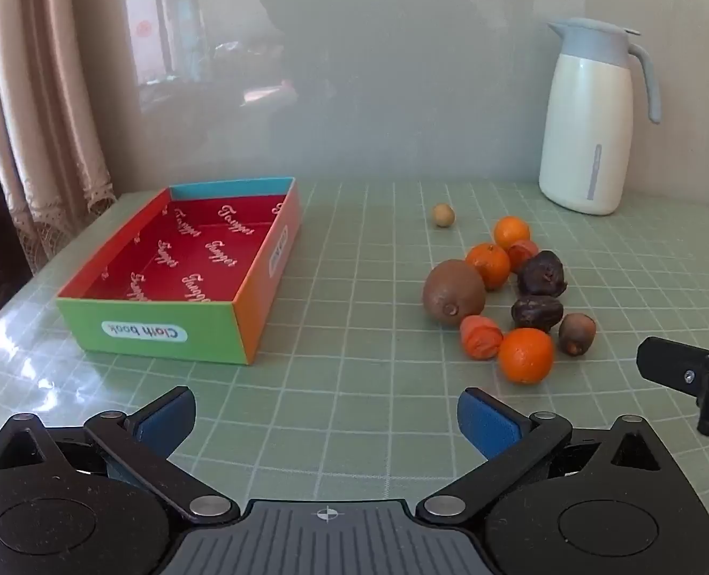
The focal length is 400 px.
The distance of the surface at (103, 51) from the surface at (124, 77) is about 0.07 metres.
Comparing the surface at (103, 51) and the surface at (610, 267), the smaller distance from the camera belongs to the surface at (610, 267).
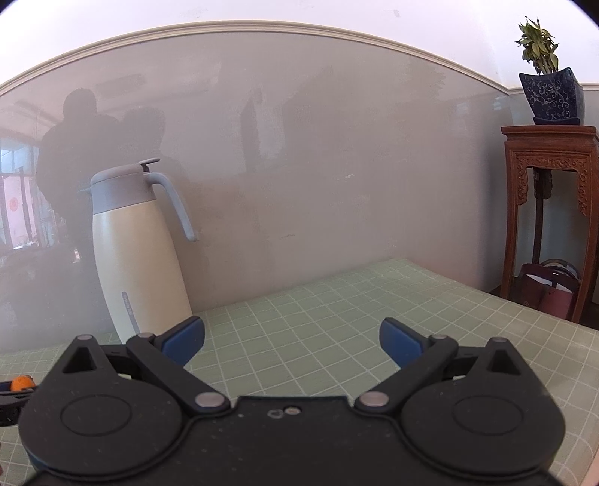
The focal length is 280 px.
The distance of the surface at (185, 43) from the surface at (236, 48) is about 0.10 metres.
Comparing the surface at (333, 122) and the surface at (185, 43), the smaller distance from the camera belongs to the surface at (185, 43).
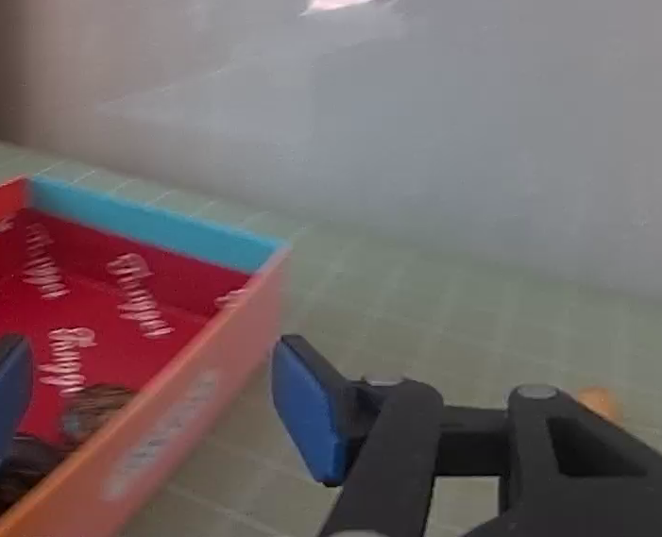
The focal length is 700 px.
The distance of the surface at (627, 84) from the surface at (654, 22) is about 0.05 metres.
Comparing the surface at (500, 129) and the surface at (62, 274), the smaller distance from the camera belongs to the surface at (62, 274).
